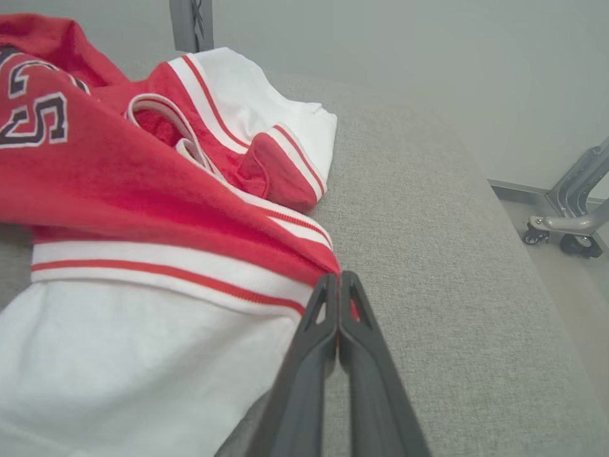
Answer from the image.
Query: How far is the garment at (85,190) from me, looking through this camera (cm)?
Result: I'd say 14.7 cm.
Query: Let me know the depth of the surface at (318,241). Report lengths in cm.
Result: That's 14.8 cm.
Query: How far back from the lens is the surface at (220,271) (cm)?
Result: Depth: 13.1 cm.
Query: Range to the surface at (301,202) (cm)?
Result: Its depth is about 20.4 cm.
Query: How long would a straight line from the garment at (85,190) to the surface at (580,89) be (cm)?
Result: approx 92.3 cm
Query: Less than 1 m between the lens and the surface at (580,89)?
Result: yes
